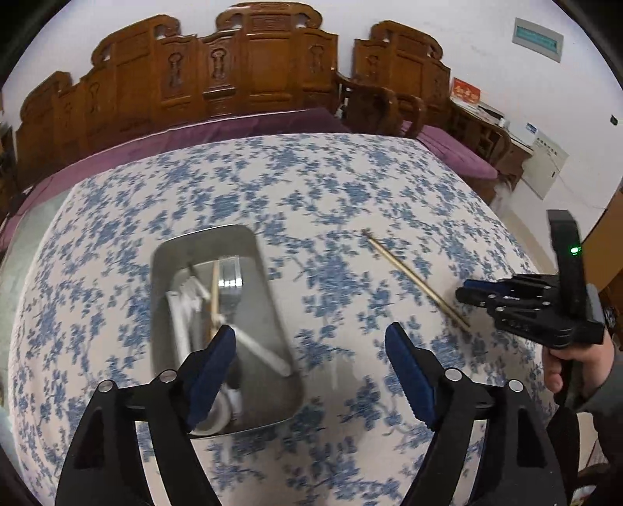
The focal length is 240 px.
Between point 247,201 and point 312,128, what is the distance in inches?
27.37

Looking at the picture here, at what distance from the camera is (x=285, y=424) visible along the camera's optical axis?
18.6 centimetres

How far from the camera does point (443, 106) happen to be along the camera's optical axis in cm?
114.2

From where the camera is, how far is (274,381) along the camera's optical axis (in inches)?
8.34

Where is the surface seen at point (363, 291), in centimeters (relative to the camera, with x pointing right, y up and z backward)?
(6.3, -3.2, -28.7)

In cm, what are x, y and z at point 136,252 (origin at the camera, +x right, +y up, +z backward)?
(-26.2, 1.9, -28.8)

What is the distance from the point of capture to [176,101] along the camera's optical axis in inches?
32.26

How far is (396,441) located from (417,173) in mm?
533

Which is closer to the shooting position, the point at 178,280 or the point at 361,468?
the point at 361,468

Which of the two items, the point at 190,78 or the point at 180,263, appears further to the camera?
the point at 190,78

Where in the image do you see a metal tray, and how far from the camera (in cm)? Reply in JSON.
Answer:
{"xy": [273, 311], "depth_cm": 25.7}

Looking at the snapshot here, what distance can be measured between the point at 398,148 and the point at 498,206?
1369 millimetres

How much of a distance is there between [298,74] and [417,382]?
1.302 meters

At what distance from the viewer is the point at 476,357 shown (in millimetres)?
236

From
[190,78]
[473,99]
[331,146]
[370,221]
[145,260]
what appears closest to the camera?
[145,260]

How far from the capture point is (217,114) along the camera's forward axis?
3.059 ft

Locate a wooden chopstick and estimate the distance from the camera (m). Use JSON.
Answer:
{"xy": [214, 296], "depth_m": 0.248}

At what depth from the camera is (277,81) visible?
913 millimetres

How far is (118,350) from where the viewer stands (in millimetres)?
200
